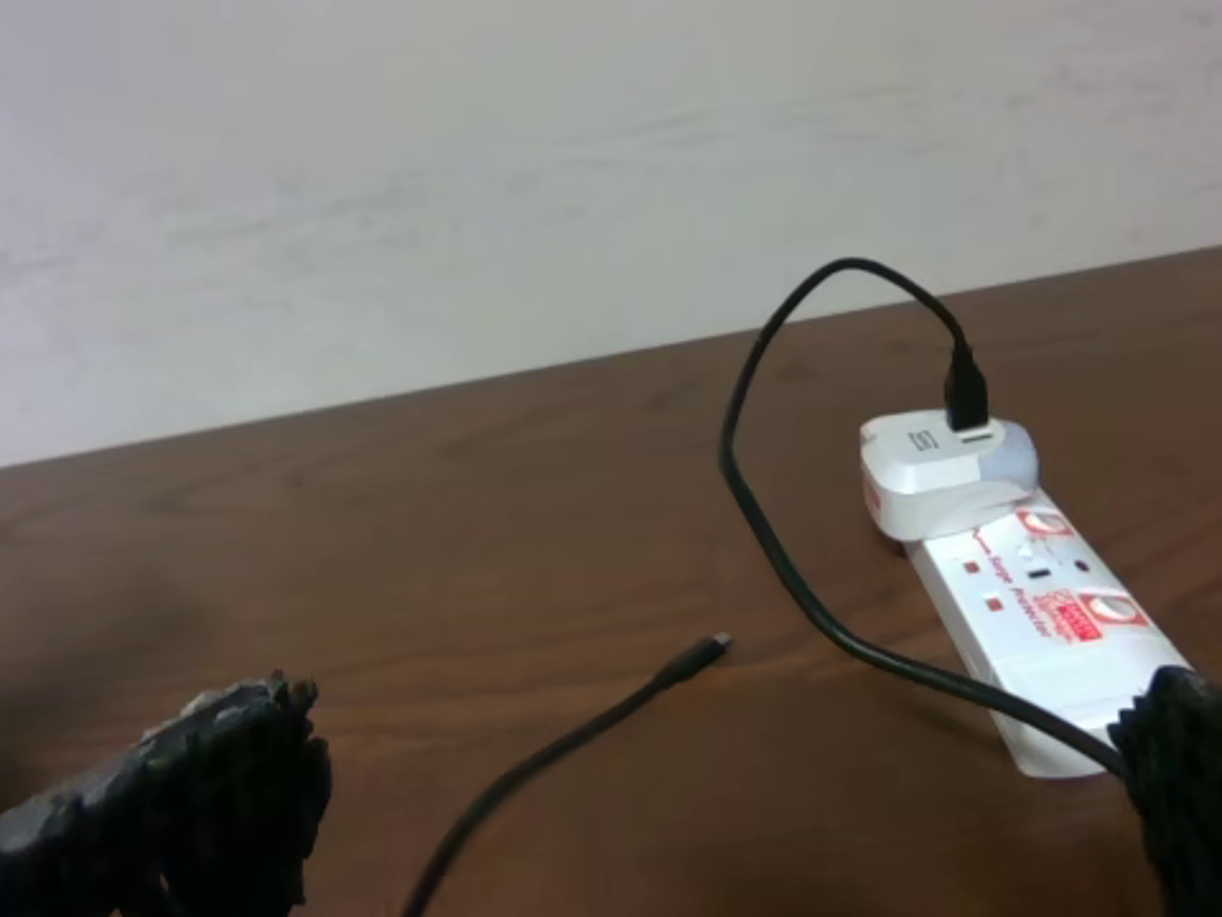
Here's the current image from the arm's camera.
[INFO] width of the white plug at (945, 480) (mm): 69
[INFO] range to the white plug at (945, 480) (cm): 33.0
